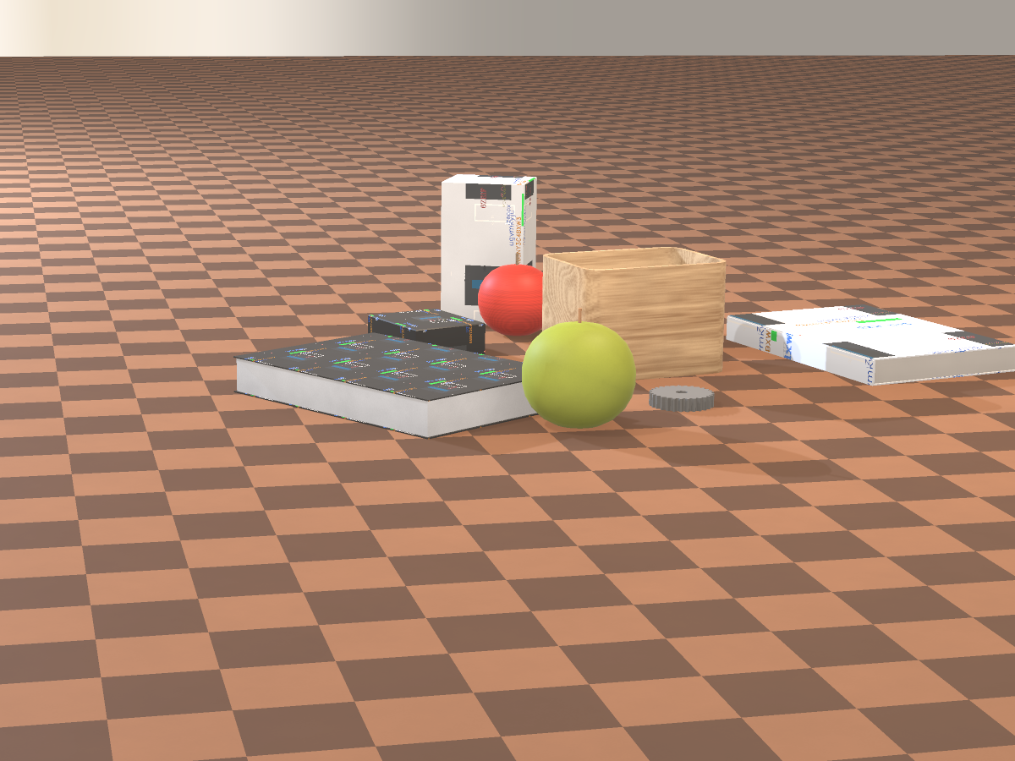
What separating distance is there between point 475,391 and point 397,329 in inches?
10.05

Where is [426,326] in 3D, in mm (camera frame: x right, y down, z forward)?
(-65, -43, 1693)

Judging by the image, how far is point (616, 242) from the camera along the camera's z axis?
2.388 m

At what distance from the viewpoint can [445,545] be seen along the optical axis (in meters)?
1.184

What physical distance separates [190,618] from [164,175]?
2022 millimetres

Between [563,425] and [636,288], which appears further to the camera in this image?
[636,288]

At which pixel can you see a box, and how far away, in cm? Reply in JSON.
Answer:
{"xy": [483, 234], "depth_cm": 184.7}

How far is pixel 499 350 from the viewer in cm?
175.0

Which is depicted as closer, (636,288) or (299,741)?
(299,741)

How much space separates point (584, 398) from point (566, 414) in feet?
0.062

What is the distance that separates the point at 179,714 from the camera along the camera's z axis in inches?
36.30

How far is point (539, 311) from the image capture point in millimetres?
1787

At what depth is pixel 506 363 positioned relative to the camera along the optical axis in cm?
155.8

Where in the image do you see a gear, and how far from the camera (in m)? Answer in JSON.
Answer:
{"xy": [681, 398], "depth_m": 1.527}

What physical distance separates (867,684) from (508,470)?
1.399 feet

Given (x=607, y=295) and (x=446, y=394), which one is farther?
(x=607, y=295)

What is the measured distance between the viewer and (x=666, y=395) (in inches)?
60.55

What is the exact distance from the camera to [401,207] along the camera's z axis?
2.675m

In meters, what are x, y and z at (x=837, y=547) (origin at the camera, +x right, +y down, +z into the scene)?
(0.188, 0.095, 1.190)
